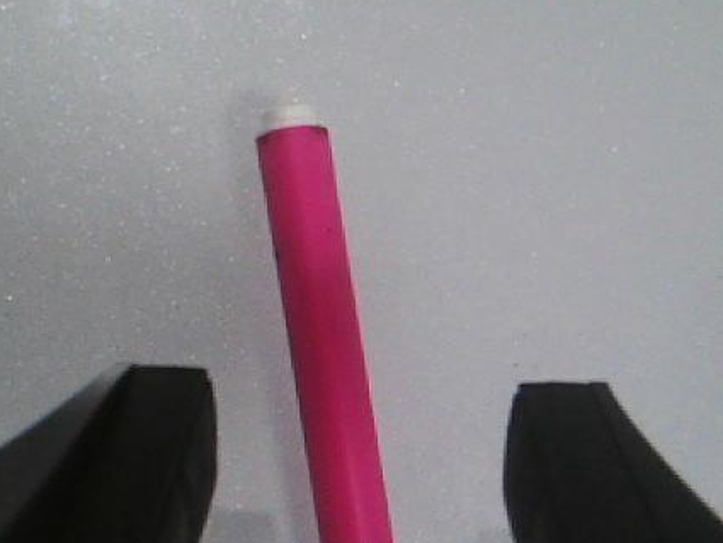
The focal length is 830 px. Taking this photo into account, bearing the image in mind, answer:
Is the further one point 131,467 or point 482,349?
point 482,349

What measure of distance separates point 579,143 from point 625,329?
0.045 meters

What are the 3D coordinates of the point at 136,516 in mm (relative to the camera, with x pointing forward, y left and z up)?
(85, 22, -24)

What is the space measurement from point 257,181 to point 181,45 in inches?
1.36

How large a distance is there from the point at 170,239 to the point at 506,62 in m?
0.088

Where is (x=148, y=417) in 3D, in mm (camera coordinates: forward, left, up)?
(101, 25, -17)

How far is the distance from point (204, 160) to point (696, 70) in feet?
0.394

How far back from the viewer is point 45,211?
0.180 meters

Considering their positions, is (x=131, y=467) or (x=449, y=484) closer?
(x=131, y=467)

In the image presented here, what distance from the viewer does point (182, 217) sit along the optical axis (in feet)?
0.602

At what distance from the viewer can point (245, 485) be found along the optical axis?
18.3 centimetres

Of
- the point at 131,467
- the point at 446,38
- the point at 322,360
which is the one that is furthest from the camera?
the point at 446,38

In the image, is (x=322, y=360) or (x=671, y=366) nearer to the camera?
(x=322, y=360)

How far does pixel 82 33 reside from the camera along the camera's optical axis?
183 mm

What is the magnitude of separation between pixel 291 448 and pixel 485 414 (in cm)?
4.4

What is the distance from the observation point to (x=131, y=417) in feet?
0.330

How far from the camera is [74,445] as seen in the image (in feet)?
0.291

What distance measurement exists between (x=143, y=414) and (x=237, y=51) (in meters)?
0.108

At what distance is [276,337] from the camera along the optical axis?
0.185 metres

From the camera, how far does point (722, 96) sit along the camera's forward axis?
20.2 centimetres

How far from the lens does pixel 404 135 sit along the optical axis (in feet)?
0.627

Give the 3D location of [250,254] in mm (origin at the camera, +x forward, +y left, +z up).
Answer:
(185, 24, 4)

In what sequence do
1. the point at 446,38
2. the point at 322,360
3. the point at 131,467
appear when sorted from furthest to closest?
the point at 446,38, the point at 322,360, the point at 131,467
